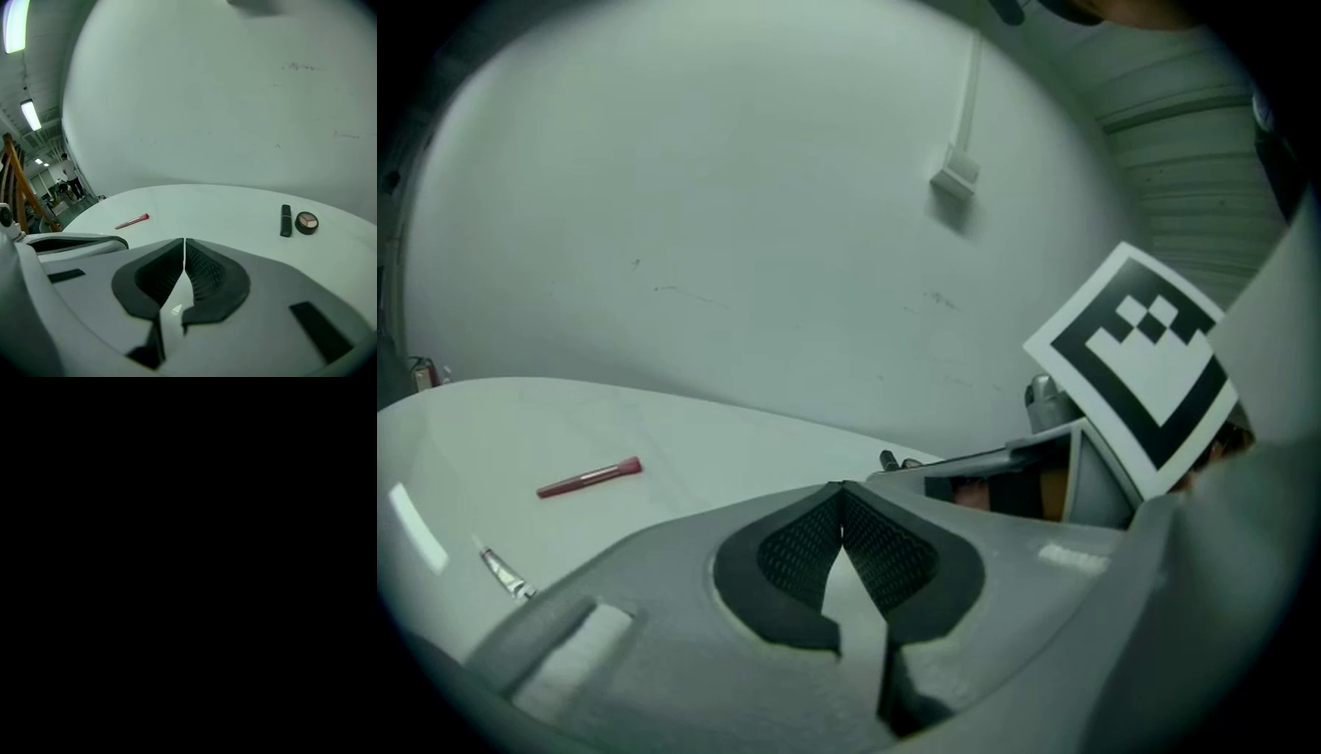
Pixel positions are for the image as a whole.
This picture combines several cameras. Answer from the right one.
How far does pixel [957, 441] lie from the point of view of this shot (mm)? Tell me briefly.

Pixel [957, 441] sits 548 mm from the camera.

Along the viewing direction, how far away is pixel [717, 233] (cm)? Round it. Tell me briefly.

The range from the camera to pixel [717, 233] is 31 cm.

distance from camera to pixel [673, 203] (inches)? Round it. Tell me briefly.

From where the picture was taken, pixel [673, 203] is about 11 in away.

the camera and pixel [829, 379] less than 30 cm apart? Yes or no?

No.

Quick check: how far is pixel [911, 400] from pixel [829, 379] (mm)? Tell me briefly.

The real-world distance between pixel [911, 400] and pixel [829, 379] is approximately 192 mm.

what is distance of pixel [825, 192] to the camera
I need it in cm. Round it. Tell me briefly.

Pixel [825, 192] appears at a camera distance of 33 cm.

